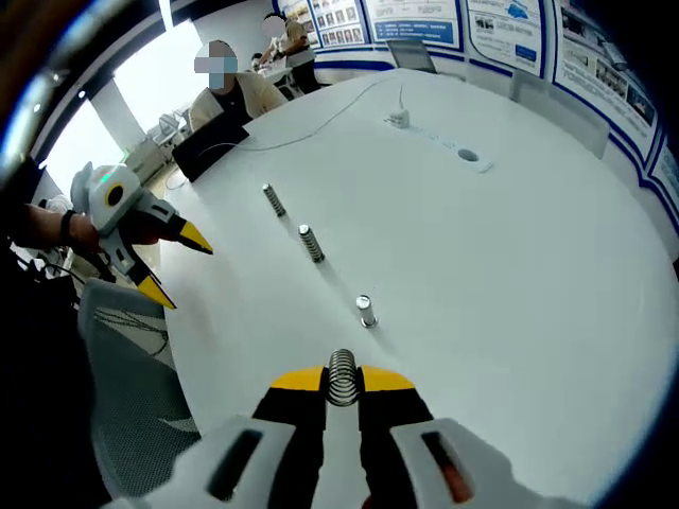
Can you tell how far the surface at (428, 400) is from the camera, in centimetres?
17.2 centimetres

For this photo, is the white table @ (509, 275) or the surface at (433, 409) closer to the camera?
the surface at (433, 409)

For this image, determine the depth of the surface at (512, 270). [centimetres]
21.5 centimetres

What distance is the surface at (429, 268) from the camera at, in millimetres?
241 millimetres

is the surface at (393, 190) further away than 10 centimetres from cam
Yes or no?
yes

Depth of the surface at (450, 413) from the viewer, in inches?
6.3 inches

